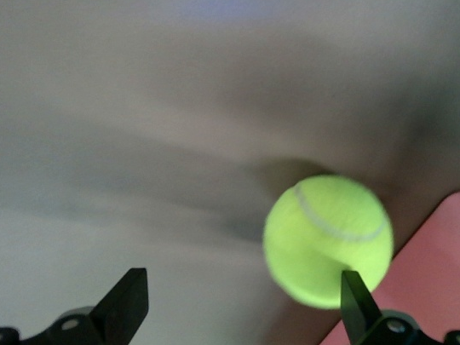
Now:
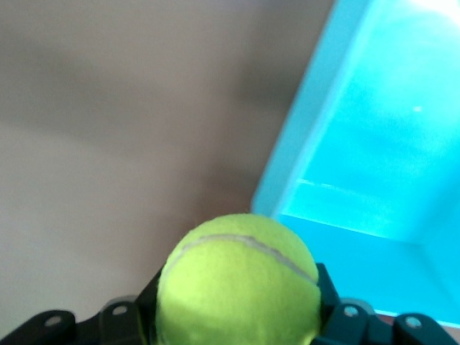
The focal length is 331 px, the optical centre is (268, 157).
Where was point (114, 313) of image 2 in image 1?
on the gripper
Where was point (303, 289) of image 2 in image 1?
moved
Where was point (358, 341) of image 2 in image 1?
on the gripper
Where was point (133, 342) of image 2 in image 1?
on the gripper
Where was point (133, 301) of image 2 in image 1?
on the gripper
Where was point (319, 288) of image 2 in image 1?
on the gripper
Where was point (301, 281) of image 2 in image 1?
moved
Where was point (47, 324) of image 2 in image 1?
on the gripper
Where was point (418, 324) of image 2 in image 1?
on the gripper
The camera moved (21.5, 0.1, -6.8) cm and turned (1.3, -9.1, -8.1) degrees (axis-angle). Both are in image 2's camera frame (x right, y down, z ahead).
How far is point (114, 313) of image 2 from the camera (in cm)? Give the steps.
Same point in image 1: it moves with the camera, so can't triangulate
Depth by eye ≈ 11.1 cm
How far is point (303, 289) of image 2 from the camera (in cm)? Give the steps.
Same point in image 1: it moved, so can't triangulate
Depth by eye ≈ 12.0 cm
